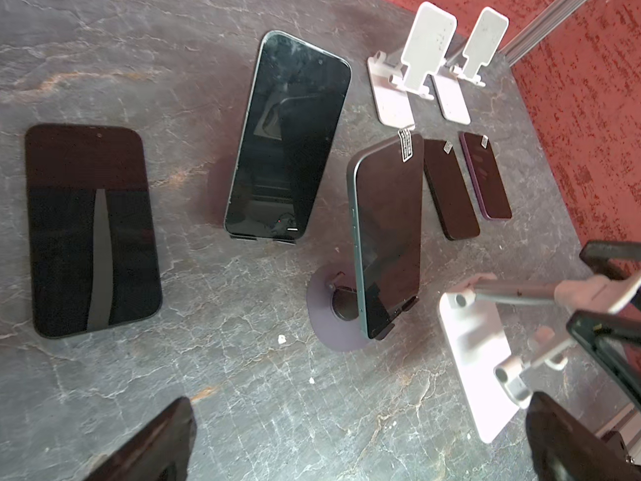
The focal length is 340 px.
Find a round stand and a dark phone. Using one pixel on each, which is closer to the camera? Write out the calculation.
Round stand: at (339, 332), depth ≈ 32.7 cm
Dark phone: at (478, 151), depth ≈ 56.8 cm
Compare the depths: 32.7 < 56.8
Closer: round stand
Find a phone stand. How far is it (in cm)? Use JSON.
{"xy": [399, 70], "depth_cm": 46.7}
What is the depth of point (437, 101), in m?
0.570
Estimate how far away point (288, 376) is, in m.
0.288
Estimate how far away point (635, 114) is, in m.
0.650
